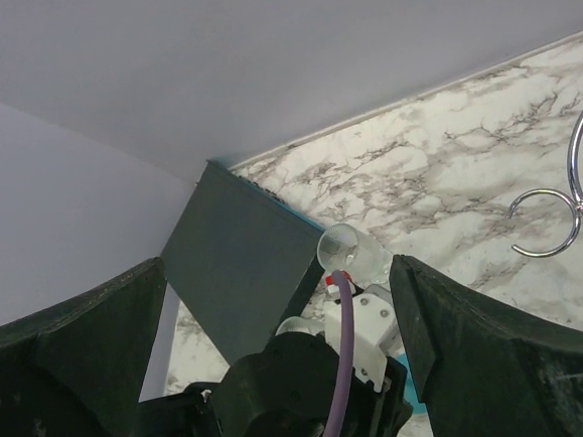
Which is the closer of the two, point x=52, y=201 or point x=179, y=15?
point x=179, y=15
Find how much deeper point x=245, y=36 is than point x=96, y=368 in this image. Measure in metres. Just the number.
0.491
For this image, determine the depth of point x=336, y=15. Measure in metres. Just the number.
0.536
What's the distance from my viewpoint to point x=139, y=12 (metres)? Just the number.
0.561
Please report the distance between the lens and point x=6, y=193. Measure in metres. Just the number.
0.759
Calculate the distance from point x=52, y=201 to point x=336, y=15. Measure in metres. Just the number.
0.672
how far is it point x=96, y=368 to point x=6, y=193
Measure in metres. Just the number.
0.836
